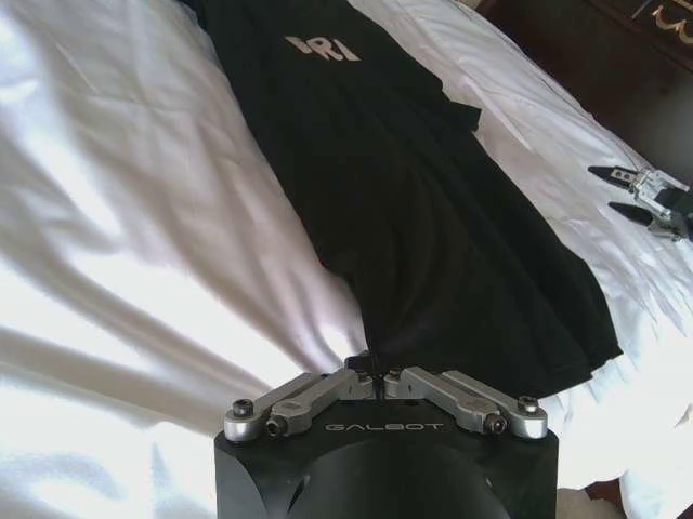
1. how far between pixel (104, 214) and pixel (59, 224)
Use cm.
1.9 centimeters.
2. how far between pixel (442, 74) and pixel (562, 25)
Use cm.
136.7 centimeters.
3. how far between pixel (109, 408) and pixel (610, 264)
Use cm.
67.6 centimeters.
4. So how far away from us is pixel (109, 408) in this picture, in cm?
15.7 centimeters.
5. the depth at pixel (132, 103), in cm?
25.3 centimeters.
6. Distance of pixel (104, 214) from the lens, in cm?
19.8 centimeters.
